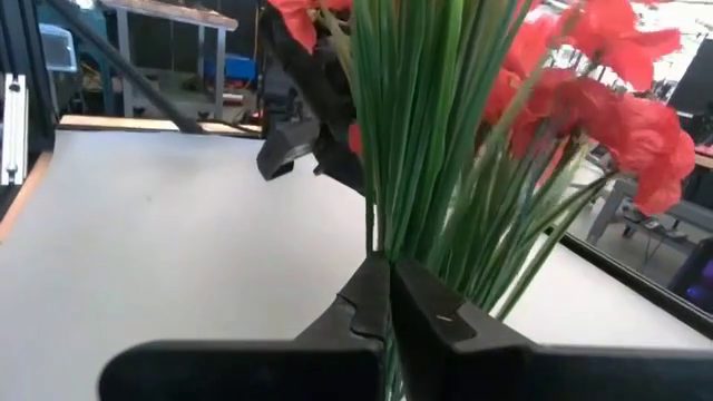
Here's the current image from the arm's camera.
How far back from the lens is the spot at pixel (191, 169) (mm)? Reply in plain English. The camera is separated from the spot at pixel (191, 169) by 557 mm.
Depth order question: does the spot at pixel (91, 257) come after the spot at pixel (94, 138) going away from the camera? nope
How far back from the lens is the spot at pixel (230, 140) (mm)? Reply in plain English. Seen from the camera, the spot at pixel (230, 140) lies at a depth of 704 mm.
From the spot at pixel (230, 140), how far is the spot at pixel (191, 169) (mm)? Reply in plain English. The actual distance between the spot at pixel (230, 140) and the spot at pixel (191, 169) is close to 163 mm.
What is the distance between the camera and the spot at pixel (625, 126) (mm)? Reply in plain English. Relative to the camera, the spot at pixel (625, 126) sits at a depth of 116 mm.
